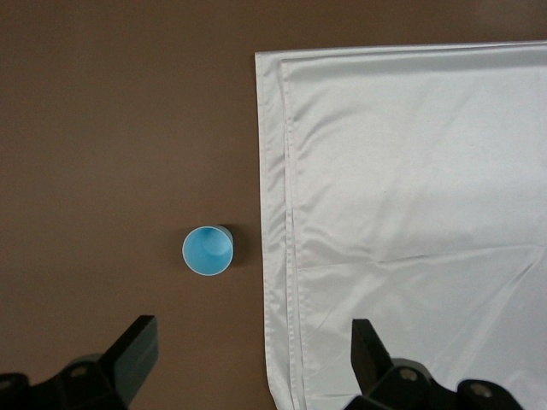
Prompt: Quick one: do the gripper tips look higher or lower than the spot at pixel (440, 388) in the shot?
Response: Higher.

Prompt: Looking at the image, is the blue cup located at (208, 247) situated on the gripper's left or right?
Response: Left.

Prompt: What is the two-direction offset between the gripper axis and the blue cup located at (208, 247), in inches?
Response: 4.4 inches left and 1.7 inches down.

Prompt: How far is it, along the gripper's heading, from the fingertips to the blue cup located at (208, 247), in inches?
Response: 16.5 inches.

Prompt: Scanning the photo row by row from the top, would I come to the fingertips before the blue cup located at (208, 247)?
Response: No.

